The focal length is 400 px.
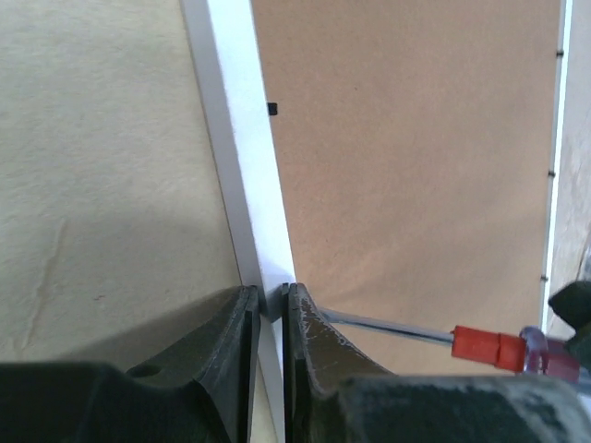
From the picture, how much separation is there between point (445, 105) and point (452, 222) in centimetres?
7.2

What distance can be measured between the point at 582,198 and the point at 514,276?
235 millimetres

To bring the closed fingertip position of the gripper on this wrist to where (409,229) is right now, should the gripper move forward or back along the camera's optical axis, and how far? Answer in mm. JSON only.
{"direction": "forward", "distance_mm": 63}

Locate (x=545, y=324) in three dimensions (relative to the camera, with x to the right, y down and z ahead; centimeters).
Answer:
(28.5, 11.7, 45.0)

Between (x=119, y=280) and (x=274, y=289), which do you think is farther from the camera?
(x=274, y=289)

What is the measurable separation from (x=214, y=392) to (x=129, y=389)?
0.027 m

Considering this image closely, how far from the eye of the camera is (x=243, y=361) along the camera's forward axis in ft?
0.323

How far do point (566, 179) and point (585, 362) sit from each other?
38.9cm

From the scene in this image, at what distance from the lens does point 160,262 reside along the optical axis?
0.424 feet

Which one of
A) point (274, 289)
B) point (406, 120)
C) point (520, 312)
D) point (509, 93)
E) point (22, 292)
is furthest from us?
point (520, 312)

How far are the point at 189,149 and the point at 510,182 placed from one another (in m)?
0.269

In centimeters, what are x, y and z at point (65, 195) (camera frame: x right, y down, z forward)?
(-6.3, -0.7, 10.8)

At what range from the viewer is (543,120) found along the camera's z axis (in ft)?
1.132

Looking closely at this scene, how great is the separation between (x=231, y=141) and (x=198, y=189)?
0.020 meters

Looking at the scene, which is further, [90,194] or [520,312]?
[520,312]

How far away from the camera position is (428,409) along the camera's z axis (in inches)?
1.23

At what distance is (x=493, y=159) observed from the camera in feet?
0.910

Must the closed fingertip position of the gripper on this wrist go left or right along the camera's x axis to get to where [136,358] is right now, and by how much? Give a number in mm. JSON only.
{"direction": "left", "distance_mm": 43}

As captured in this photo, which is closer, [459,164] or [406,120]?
[406,120]

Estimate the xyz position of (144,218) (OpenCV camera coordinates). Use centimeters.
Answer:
(-4.7, -0.1, 12.4)

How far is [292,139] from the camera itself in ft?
0.484

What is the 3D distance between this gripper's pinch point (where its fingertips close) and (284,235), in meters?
0.022

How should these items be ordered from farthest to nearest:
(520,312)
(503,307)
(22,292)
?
(520,312), (503,307), (22,292)

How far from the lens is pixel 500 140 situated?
281 millimetres

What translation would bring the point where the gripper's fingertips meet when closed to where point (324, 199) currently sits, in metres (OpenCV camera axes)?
(0.020, -0.035, 0.015)

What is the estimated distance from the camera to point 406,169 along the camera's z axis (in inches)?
7.90

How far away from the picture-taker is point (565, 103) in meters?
0.388
